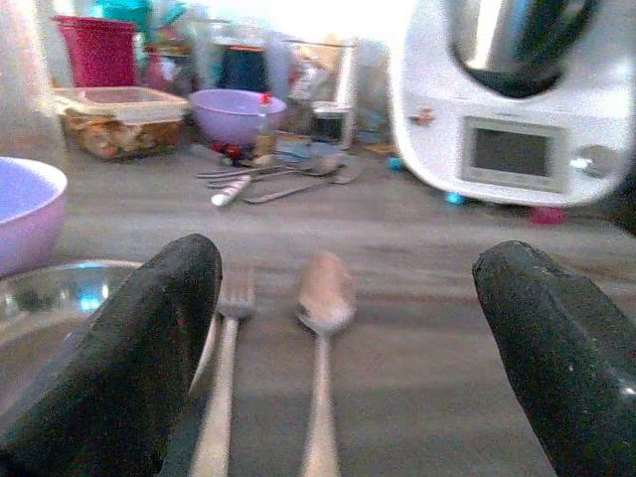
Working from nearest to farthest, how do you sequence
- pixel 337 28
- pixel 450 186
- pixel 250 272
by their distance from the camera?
pixel 250 272 < pixel 450 186 < pixel 337 28

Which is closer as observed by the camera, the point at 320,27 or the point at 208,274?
the point at 208,274

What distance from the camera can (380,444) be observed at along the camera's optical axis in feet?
0.603

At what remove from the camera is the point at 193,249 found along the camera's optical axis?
90 mm

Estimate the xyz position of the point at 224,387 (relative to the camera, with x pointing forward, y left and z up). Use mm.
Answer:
(200, 46, -77)

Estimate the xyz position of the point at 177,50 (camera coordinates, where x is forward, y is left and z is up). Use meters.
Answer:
(0.653, 0.226, 0.300)

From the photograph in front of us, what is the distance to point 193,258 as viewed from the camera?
3.40 inches

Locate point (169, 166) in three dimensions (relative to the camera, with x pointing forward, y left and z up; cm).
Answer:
(49.3, 18.0, 8.3)

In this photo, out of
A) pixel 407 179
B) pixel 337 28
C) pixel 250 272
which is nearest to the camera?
pixel 250 272

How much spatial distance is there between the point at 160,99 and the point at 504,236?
1.503 ft

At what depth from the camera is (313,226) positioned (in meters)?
0.385

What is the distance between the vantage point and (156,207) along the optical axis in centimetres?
38.9

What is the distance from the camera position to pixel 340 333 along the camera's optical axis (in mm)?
250

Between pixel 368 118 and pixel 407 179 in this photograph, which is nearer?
pixel 407 179

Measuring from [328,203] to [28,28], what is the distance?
314 millimetres

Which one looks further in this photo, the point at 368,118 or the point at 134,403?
the point at 368,118

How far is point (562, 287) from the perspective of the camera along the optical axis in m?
0.073

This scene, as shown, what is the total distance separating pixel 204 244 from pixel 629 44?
2.034 ft

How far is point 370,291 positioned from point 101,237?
219 mm

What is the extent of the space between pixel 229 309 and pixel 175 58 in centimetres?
55.0

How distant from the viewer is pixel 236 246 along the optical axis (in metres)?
0.335

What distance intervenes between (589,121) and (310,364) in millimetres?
455

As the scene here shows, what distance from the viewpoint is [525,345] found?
0.077 m
